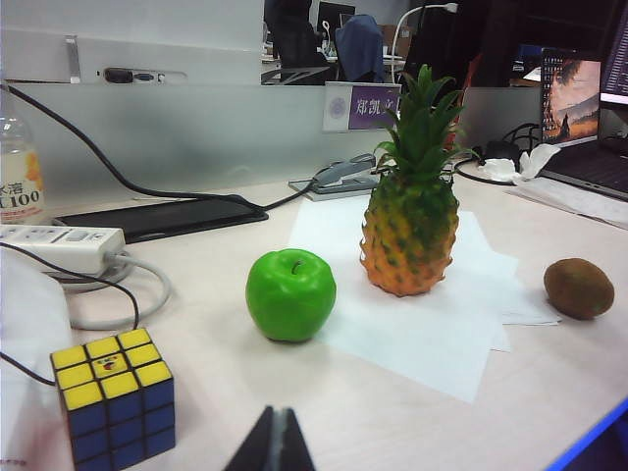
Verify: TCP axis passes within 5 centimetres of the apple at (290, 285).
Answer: no
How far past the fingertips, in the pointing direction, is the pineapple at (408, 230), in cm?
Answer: 32.4 centimetres
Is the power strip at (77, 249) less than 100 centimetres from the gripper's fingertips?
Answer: yes
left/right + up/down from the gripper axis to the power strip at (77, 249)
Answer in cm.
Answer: left 22.8 centimetres, down 13.9 centimetres
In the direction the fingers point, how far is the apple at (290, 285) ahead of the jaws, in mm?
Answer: 232 millimetres
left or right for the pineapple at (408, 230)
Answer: right
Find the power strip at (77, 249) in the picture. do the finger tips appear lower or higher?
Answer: lower
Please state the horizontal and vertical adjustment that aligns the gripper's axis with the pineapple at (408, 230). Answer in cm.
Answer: right 9.1 centimetres, down 12.8 centimetres
